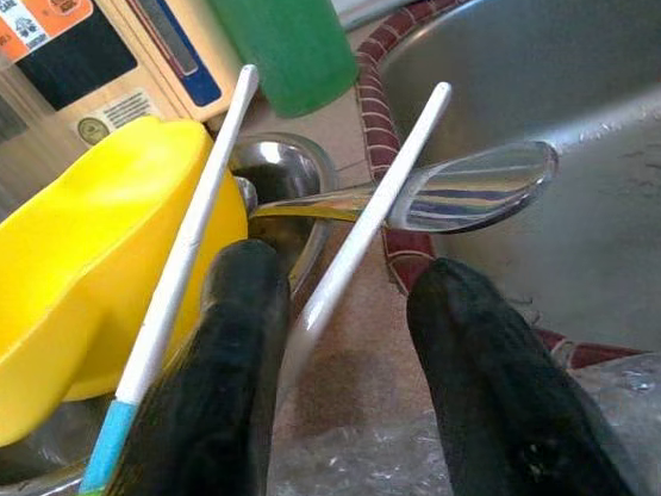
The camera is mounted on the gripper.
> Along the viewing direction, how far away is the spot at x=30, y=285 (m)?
0.177
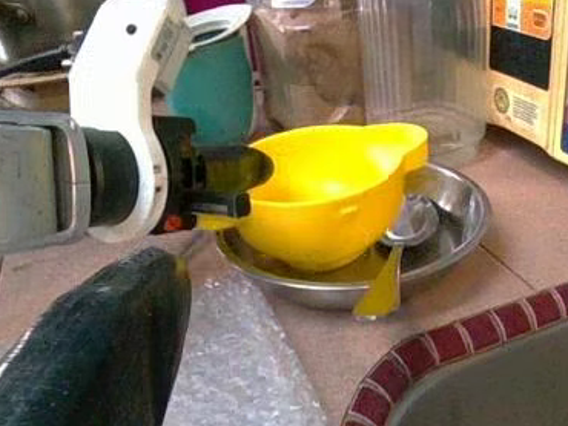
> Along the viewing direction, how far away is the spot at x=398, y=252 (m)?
0.317
